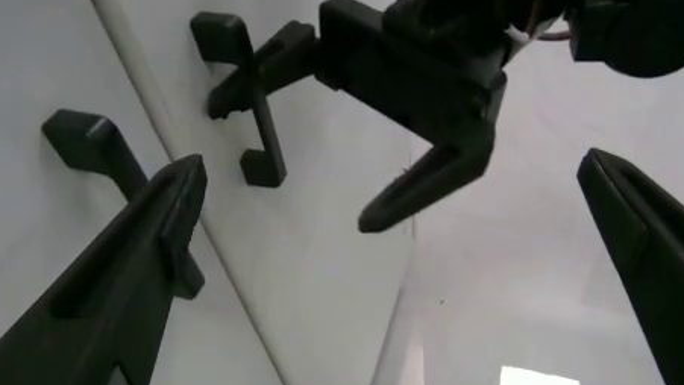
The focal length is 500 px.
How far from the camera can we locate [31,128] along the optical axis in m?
0.18

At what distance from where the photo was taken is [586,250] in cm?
92.0

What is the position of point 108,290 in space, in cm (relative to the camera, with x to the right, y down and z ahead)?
(-4.2, 1.8, 8.9)

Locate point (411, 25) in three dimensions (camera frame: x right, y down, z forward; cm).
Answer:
(3.5, -8.2, 24.3)

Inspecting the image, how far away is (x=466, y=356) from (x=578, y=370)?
6.99 inches

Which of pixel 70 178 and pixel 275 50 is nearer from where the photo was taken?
pixel 70 178

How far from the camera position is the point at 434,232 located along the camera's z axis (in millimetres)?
963

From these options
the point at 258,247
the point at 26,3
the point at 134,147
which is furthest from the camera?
the point at 258,247

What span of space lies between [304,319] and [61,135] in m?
0.30

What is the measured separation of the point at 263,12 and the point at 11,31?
164 mm

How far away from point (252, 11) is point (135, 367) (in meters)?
0.25

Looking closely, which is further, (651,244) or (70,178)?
(70,178)

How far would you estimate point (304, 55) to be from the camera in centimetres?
27.5

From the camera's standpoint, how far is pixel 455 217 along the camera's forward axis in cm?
98.0

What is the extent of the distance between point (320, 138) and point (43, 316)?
0.35 meters

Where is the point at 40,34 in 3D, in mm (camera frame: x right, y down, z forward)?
(-107, -56, 178)

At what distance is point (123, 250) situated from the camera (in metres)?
0.10

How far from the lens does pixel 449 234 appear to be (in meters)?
0.95

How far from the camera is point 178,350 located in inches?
10.65

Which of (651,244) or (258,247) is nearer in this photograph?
(651,244)

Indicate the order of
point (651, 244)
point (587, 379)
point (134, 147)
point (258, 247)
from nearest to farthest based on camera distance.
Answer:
point (651, 244), point (134, 147), point (258, 247), point (587, 379)

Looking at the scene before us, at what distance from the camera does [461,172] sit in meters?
0.24

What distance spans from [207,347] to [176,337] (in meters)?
0.03
